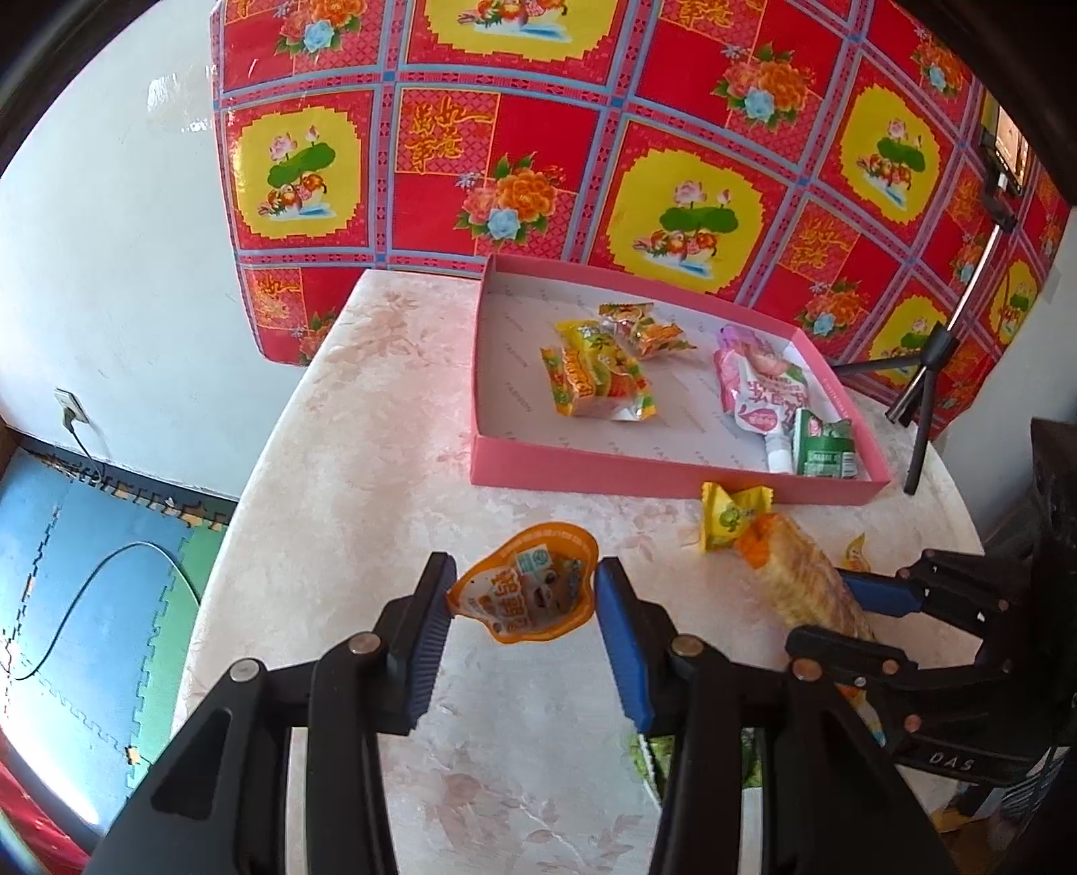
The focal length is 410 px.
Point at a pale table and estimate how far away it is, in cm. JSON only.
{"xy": [376, 471], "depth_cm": 17.1}
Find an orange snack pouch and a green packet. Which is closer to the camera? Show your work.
Orange snack pouch: pixel (522, 583), depth: about 10.4 cm
Green packet: pixel (825, 447), depth: about 19.5 cm
Compare the depths: 10.4 < 19.5
Closer to the camera: orange snack pouch
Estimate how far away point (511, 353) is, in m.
0.234
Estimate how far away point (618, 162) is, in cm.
21.4
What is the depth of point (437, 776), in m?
0.104
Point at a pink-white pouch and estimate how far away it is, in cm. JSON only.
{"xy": [760, 388], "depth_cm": 21.6}
